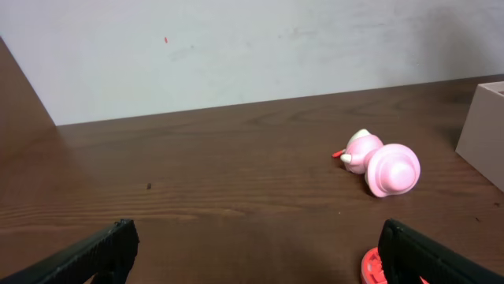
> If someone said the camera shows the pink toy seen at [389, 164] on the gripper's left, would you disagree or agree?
disagree
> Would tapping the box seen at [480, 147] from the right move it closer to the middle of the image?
yes
